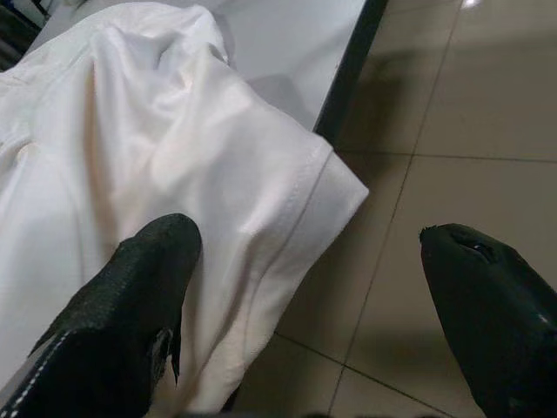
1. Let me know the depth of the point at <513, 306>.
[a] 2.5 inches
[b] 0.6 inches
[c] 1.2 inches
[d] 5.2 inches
a
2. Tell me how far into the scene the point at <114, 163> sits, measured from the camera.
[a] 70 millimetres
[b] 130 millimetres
b
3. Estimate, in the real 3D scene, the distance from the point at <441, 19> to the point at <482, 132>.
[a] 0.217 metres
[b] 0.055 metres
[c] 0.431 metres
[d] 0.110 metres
c
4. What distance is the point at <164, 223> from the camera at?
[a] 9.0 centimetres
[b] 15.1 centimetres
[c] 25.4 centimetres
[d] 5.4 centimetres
a
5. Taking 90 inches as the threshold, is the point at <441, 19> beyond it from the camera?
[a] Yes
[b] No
b
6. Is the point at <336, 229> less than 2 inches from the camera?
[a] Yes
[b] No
b
